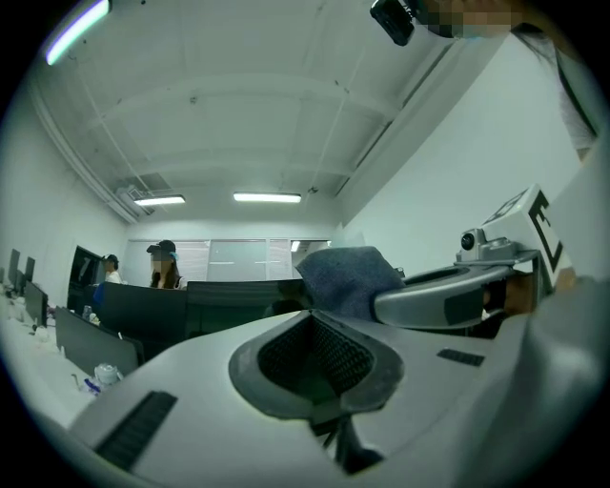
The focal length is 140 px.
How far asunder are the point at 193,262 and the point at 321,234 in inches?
111.63

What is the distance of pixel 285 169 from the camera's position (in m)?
2.722

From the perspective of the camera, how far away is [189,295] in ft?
0.775

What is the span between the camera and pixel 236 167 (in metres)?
2.595

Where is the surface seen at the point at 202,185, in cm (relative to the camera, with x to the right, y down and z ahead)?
(-251.7, -131.3, 285.7)

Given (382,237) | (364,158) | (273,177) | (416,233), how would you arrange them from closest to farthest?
(416,233) → (382,237) → (364,158) → (273,177)

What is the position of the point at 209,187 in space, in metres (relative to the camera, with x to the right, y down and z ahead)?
(-2.426, -1.304, 3.007)

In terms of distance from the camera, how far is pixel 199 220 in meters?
2.777

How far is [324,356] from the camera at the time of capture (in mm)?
82

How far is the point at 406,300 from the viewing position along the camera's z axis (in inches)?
3.11

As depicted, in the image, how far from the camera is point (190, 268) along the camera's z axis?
239.2 cm

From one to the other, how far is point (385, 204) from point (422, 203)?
626 millimetres

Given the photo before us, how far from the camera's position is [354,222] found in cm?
279.5

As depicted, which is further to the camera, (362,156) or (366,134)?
(362,156)

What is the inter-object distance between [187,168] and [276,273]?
2.784m

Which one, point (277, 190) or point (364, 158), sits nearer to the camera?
point (364, 158)

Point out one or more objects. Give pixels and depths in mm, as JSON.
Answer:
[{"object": "cloth", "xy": [347, 277], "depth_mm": 104}]

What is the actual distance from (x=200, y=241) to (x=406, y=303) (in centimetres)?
346.7
